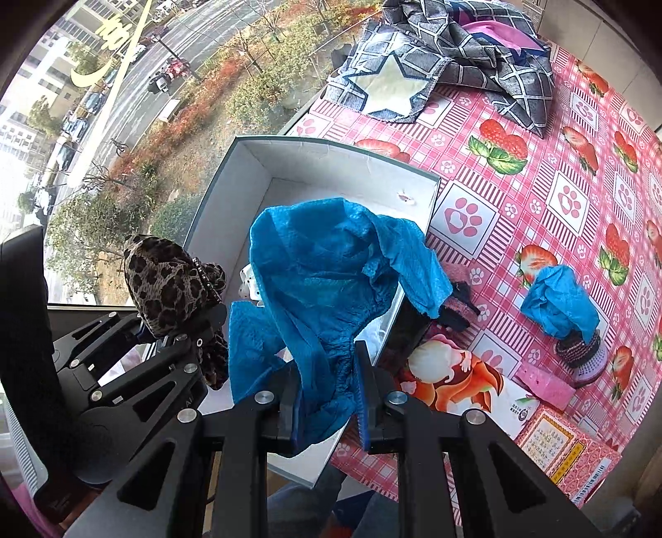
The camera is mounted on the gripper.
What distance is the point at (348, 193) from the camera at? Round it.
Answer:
28 cm
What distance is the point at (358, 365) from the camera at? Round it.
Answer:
10 cm
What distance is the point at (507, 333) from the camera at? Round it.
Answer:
23 cm
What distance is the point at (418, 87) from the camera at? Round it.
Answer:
26 cm
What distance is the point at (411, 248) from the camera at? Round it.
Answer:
10 cm
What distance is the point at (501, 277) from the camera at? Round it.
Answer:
24 cm
